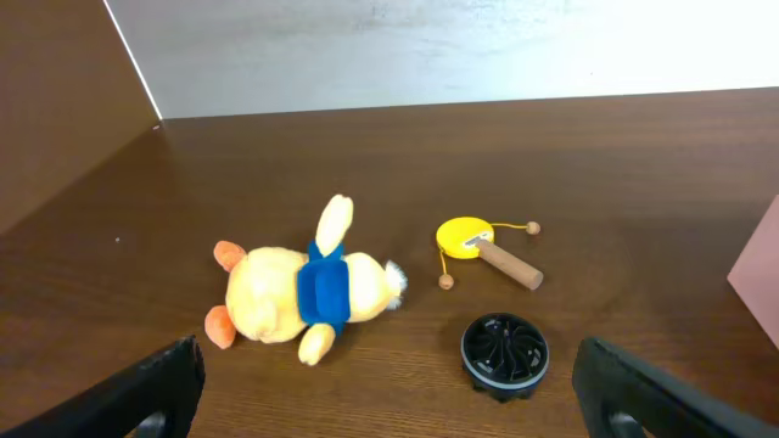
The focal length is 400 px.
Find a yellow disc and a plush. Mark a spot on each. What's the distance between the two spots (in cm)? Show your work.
Yellow disc: pixel (460, 230), depth ≈ 34.7 cm
Plush: pixel (320, 290), depth ≈ 26.1 cm
Offset across the image ≈ 11.4 cm
Depth offset = 34.7 - 26.1 = 8.6 cm
Straight-line distance = sqrt(offset across the image^2 + depth offset^2) = sqrt(11.4^2 + 8.6^2) = 14.3 cm
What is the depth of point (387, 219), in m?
0.395
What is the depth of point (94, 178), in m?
0.556
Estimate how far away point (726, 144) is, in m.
0.427
